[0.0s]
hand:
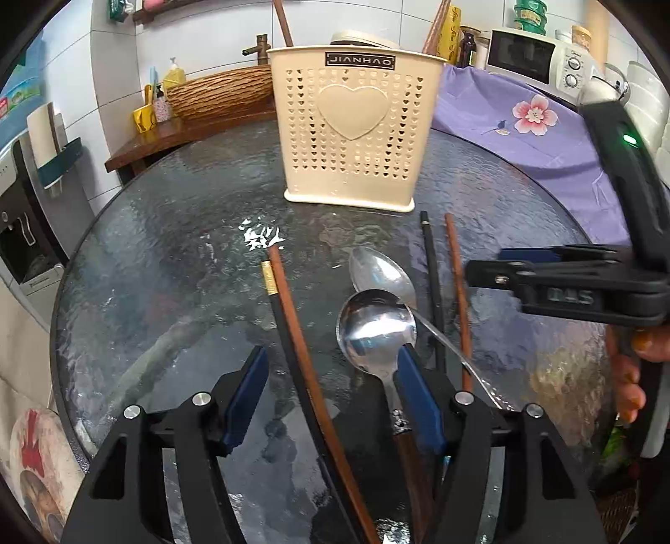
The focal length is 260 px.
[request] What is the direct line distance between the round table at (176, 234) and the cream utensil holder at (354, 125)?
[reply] ~20.0 centimetres
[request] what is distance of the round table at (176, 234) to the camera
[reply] ~22.3 centimetres
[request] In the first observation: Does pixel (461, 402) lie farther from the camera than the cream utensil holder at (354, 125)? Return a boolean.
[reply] false
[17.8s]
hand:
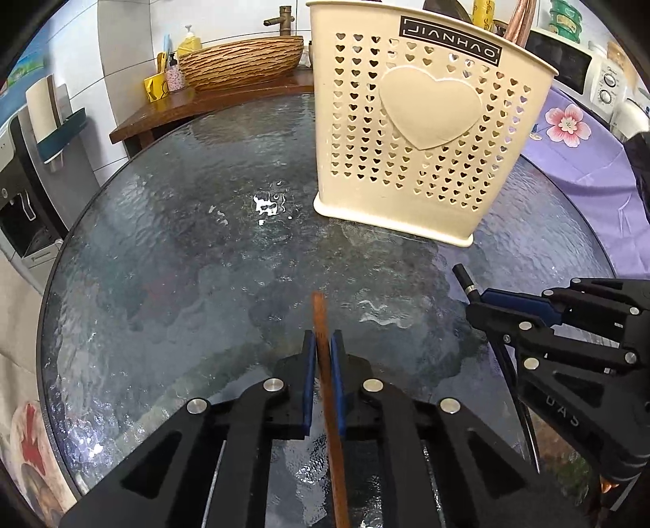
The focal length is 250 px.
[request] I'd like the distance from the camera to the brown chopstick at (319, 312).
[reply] ~13.7 centimetres
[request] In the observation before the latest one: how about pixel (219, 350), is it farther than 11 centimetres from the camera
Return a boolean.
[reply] true
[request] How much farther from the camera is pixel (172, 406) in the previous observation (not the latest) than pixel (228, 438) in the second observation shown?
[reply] 6.5 centimetres
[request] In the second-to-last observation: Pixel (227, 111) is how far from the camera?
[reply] ~58.1 centimetres
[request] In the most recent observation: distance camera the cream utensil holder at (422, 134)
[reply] ~11.8 centimetres
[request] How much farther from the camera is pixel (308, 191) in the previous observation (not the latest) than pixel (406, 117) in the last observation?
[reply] 13.2 centimetres
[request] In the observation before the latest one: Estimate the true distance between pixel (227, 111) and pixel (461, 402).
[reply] ~82.3 centimetres
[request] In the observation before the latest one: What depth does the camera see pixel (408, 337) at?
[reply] ~13.6 centimetres
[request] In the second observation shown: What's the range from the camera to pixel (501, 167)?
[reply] ~11.6 centimetres
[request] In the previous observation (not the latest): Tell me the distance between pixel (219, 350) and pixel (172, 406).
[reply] ~5.0 centimetres
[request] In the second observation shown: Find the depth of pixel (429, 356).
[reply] ~12.8 centimetres
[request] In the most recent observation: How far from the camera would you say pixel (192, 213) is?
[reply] ~19.5 centimetres
